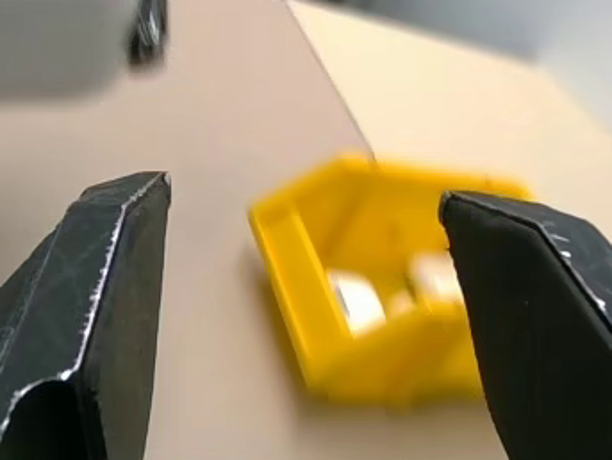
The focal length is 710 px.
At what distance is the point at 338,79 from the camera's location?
2.180 ft

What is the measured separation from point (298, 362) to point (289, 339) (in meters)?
0.01

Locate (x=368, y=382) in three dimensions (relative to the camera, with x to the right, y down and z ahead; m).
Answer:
(0.028, 0.070, 0.338)

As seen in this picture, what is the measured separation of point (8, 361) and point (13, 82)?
9.2 cm

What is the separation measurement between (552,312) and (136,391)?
0.141ft

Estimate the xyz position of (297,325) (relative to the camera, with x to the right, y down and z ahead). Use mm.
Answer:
(-5, 44, 338)

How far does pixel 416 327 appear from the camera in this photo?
0.31 meters

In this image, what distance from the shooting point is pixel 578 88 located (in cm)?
87.2

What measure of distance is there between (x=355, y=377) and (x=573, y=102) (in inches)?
26.31

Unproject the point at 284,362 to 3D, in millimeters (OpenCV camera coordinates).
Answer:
(-11, 64, 352)

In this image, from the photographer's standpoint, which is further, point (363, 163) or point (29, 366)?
point (363, 163)

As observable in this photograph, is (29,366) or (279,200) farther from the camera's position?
(279,200)

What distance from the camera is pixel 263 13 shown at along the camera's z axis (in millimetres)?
725

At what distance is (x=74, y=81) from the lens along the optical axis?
0.14 m

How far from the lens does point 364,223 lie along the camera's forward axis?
0.41 meters

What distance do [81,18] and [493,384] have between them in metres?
0.10

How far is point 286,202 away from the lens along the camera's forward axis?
1.243 feet

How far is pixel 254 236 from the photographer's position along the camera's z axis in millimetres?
380

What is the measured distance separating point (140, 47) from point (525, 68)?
33.81 inches

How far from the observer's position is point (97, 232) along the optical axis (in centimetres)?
7.3
